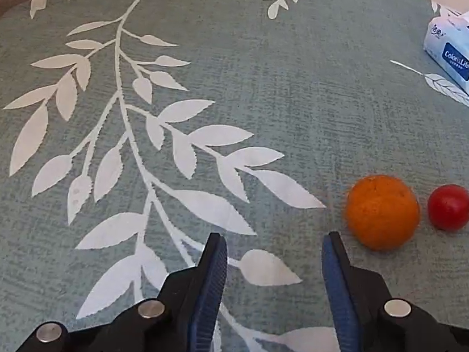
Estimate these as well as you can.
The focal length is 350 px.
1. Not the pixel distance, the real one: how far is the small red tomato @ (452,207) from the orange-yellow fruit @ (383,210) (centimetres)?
6
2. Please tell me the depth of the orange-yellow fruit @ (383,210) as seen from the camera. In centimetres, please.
16
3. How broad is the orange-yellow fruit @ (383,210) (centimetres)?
4
